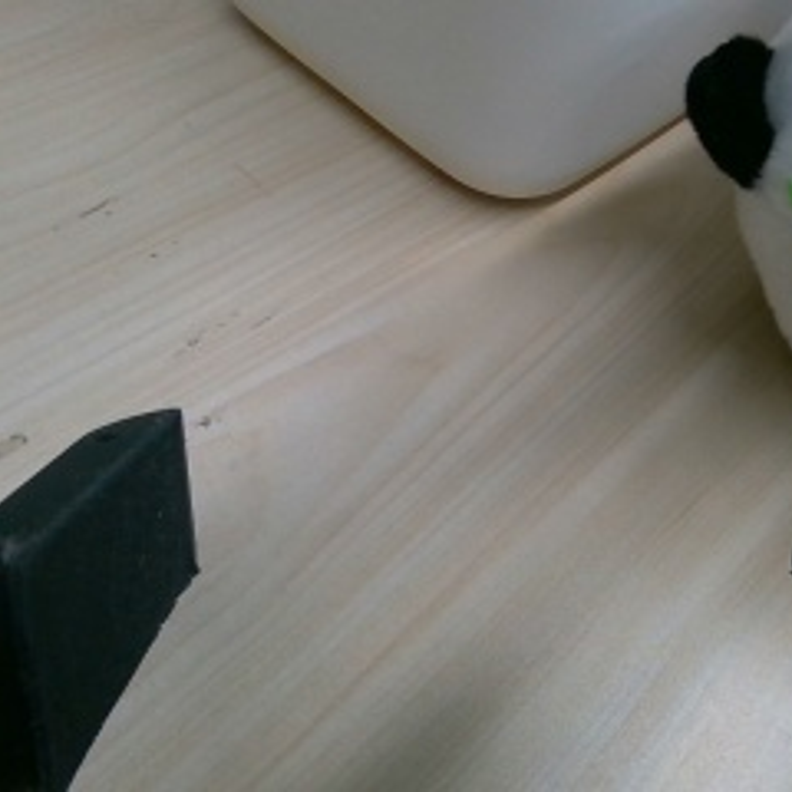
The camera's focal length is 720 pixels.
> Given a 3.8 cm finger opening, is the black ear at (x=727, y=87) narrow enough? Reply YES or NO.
YES
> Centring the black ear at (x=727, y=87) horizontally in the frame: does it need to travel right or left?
left
